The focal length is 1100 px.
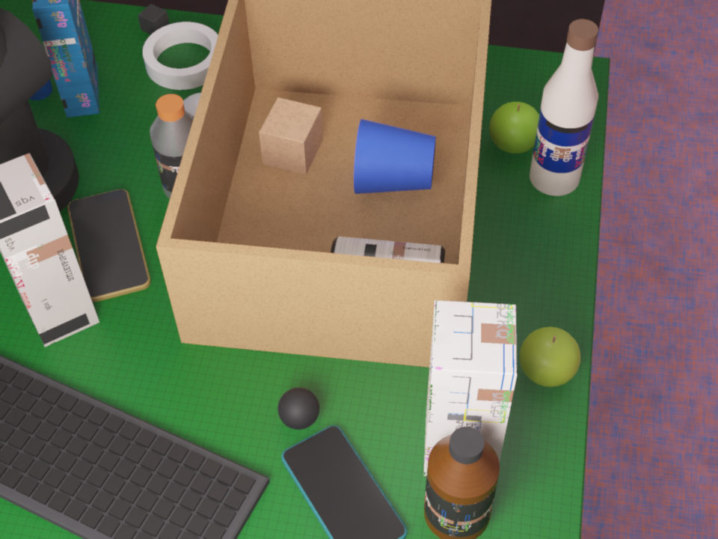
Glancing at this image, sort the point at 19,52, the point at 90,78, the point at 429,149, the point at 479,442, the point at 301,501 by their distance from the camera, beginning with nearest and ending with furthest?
1. the point at 479,442
2. the point at 301,501
3. the point at 19,52
4. the point at 429,149
5. the point at 90,78

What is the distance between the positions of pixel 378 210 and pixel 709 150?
113.4 centimetres

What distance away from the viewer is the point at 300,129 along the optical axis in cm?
129.3

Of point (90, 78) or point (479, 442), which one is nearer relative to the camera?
point (479, 442)

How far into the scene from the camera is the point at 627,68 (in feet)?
7.643

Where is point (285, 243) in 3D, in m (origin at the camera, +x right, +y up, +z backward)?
(-0.085, 0.030, -1.264)

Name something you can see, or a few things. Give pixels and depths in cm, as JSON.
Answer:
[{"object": "box", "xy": [41, 254], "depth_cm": 108.1}]

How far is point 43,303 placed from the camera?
113.5 cm

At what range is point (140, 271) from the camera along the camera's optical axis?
1236 mm

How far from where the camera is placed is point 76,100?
1.371 metres

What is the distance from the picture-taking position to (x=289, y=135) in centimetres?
128.6

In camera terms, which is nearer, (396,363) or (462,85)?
(396,363)

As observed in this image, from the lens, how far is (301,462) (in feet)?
3.587

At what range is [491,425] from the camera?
99.9 cm

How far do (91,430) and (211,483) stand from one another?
13.8 centimetres

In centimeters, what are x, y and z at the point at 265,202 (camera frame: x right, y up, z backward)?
(-11.1, 7.9, -130.1)

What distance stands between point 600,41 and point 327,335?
147.0cm

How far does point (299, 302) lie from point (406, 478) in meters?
0.205
